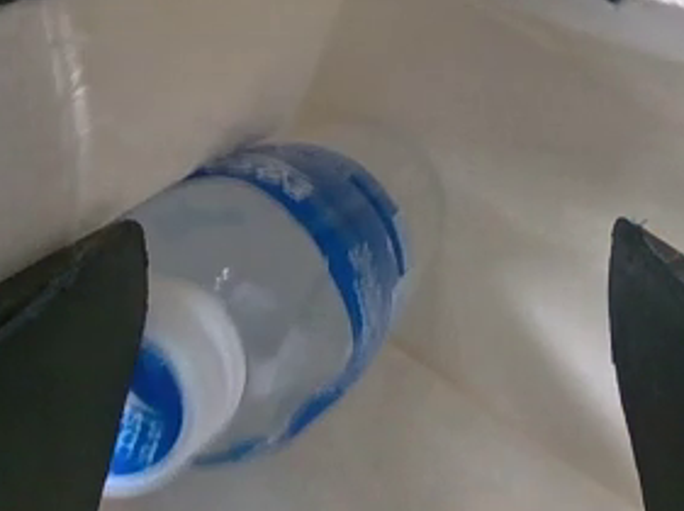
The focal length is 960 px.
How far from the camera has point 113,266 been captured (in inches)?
5.39

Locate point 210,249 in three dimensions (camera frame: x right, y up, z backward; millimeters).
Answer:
(-24, 2, -183)

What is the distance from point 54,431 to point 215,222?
0.075 m

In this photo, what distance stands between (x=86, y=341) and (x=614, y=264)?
7.5cm

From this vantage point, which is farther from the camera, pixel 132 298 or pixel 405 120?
pixel 405 120

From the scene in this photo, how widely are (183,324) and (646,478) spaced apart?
0.076 metres

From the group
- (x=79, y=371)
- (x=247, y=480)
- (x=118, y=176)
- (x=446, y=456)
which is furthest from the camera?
(x=446, y=456)

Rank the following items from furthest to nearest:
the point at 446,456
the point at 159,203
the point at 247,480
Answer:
the point at 446,456, the point at 247,480, the point at 159,203

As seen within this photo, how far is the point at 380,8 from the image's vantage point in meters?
0.333

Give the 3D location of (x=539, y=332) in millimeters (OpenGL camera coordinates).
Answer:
(71, -27, -347)

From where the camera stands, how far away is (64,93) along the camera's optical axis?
0.416ft

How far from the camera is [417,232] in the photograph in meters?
0.345

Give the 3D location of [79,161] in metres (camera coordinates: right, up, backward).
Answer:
(-0.037, 0.013, -0.137)

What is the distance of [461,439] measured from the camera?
33.3 centimetres

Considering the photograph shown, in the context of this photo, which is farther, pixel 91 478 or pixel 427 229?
pixel 427 229

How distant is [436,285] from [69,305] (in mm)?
242

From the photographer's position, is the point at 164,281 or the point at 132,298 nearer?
the point at 132,298

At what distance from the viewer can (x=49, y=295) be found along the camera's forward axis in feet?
0.378

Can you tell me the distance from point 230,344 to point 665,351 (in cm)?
8.0

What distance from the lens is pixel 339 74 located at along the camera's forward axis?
13.47 inches

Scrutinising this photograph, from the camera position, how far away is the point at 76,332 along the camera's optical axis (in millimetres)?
124

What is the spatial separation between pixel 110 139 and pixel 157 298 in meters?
0.029

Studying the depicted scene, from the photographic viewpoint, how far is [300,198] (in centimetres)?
19.9
